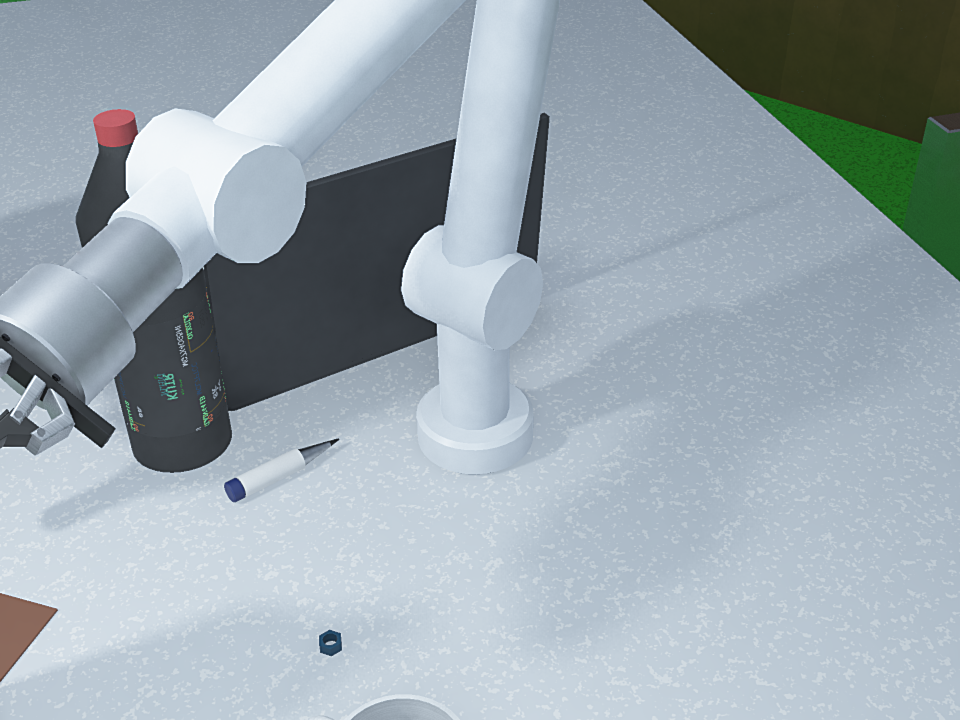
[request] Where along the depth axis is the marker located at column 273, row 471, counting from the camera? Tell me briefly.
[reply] Maybe 101.1 centimeters.
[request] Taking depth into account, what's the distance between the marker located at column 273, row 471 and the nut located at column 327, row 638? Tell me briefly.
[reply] That's roughly 18.1 centimeters.
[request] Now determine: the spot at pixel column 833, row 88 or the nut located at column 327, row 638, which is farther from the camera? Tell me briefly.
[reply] The spot at pixel column 833, row 88 is farther.
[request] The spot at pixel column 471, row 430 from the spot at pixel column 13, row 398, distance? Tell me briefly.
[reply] Around 44.0 centimeters.
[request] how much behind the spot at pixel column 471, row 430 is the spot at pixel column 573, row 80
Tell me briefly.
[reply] The gap is 65.6 centimeters.
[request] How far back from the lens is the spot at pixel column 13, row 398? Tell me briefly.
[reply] About 112.1 centimeters.
